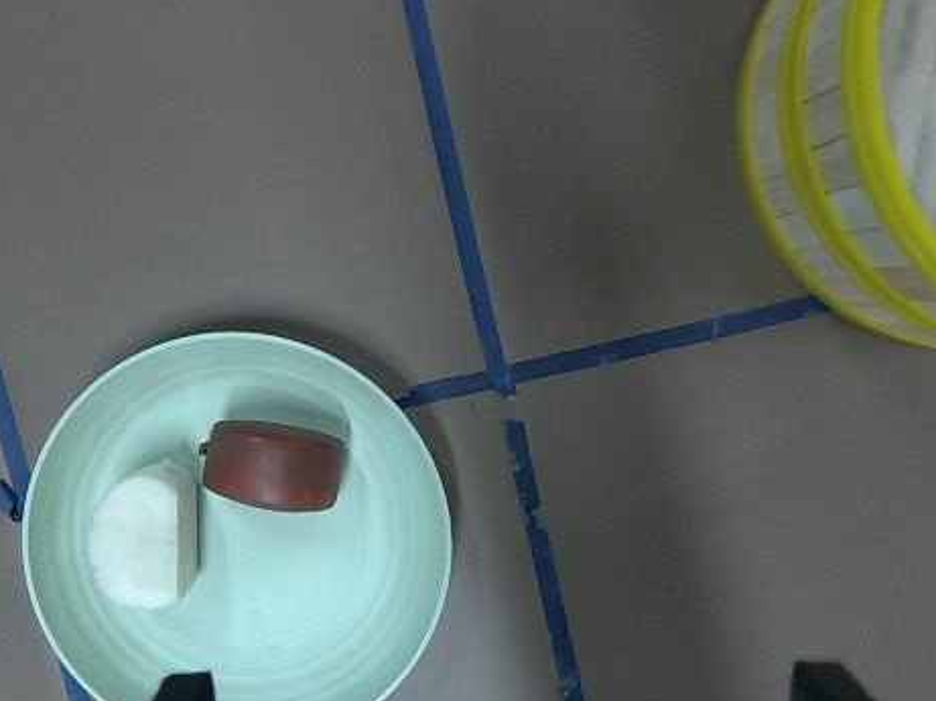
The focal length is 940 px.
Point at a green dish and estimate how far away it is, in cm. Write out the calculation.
Location: (311, 608)
Edge pixels: (32, 477), (444, 602)
Size in pixels = sqrt((444 - 32)^2 + (602 - 477)^2) = 431 px
Real size ≈ 20.1 cm
Depth = focal length * real size / size in pixels = 940 * 20.1 / 431 = 43.8 cm
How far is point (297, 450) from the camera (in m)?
0.419
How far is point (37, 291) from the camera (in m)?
0.459
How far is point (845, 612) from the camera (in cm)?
47.0
